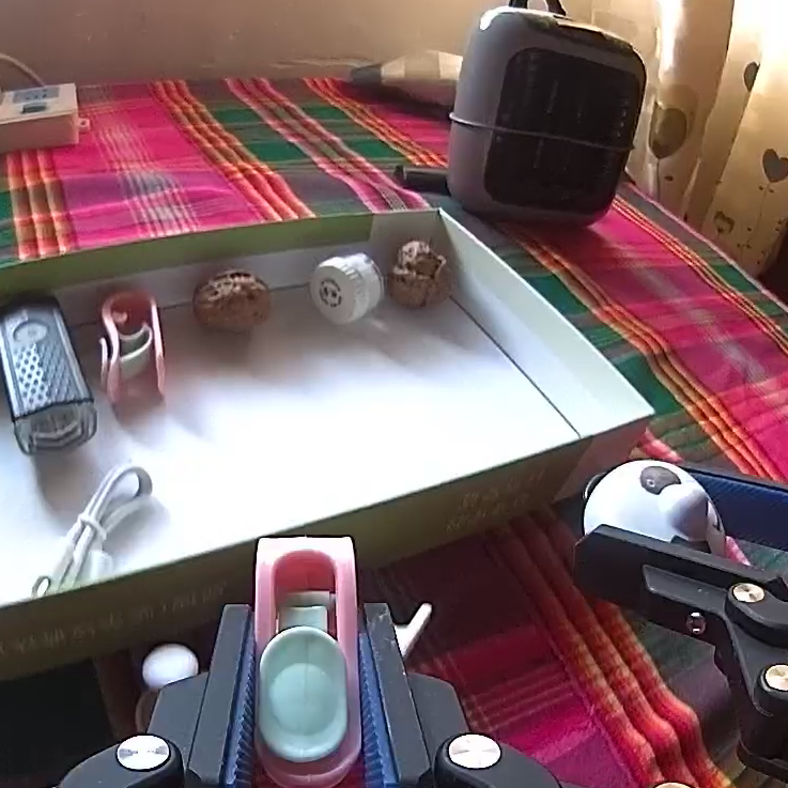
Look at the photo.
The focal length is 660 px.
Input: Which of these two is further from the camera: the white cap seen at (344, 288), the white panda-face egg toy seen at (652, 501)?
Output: The white cap
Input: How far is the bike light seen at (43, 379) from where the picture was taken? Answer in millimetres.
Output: Roughly 199 mm
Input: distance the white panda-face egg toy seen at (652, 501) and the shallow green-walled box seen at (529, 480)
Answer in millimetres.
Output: Roughly 48 mm
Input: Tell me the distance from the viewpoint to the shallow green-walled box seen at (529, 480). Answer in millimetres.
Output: Roughly 196 mm
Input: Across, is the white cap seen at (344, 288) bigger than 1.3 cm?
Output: Yes
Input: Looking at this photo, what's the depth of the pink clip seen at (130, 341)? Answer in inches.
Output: Roughly 9.1 in
